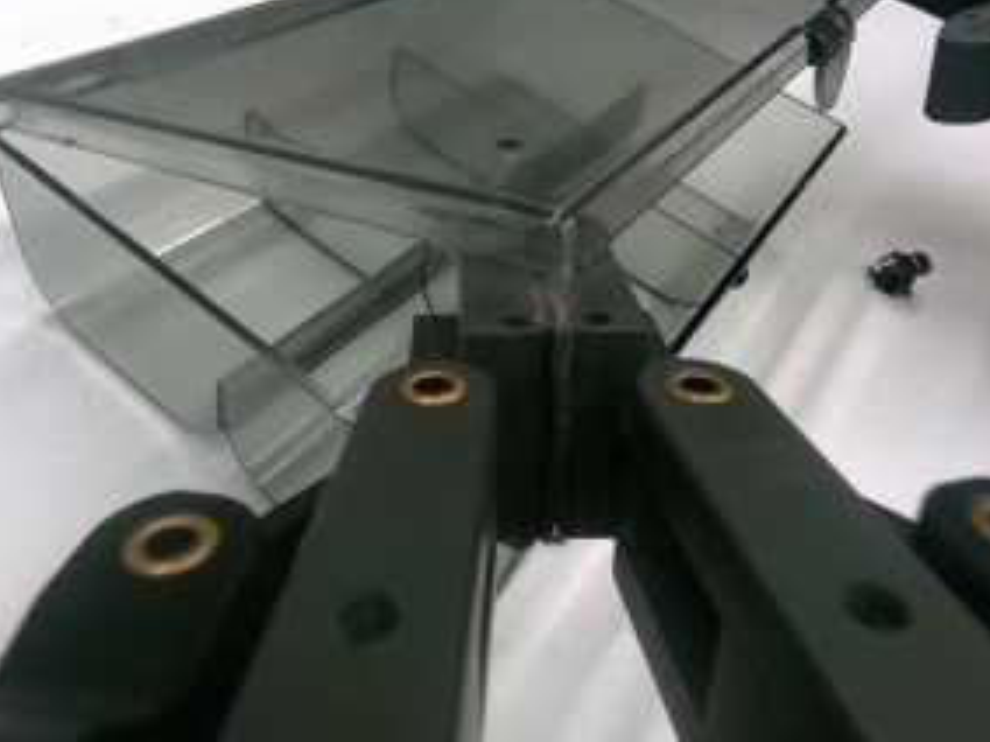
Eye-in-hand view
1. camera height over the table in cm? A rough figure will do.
14 cm
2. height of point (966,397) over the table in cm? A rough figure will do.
0 cm
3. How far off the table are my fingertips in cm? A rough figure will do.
7 cm
